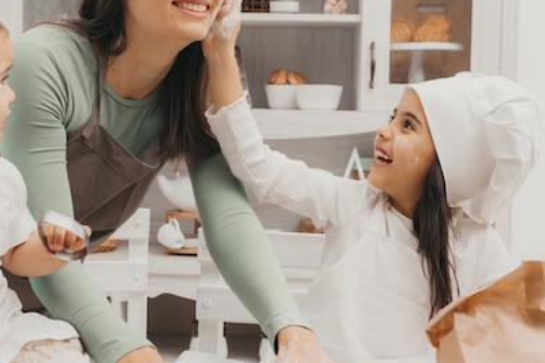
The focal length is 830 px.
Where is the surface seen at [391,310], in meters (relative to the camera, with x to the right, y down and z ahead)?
(0.20, 0.21, 1.40)

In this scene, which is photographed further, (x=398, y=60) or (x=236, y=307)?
(x=398, y=60)

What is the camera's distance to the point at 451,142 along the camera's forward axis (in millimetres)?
1407

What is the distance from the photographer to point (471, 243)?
1.47m

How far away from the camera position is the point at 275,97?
286 centimetres

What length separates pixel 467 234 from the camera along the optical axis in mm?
1475

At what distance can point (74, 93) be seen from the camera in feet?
3.84

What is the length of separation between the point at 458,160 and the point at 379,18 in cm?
146

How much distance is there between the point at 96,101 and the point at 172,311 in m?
2.30

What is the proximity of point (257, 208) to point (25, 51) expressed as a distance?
2.17 m

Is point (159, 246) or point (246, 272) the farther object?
point (159, 246)

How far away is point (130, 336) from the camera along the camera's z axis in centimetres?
97

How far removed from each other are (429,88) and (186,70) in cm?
43

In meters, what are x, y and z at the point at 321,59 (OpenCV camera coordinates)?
(0.17, -0.43, 2.96)

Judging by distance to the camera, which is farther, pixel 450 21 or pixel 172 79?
pixel 450 21

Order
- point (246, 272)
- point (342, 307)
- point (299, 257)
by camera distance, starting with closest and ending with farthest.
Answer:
point (246, 272), point (342, 307), point (299, 257)

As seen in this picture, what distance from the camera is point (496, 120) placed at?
1.37 metres

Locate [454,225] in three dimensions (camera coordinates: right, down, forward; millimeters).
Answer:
(313, 76, 1464)

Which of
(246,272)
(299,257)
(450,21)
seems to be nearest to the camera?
(246,272)

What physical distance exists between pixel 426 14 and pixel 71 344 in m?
2.11

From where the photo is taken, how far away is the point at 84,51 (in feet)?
3.99

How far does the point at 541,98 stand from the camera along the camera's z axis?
3.23 m

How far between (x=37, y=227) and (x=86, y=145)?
34cm
